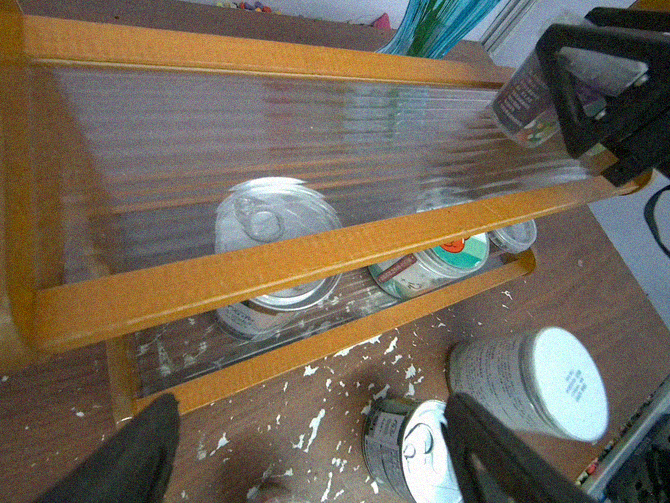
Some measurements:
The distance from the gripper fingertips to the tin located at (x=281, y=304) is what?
5.5 cm
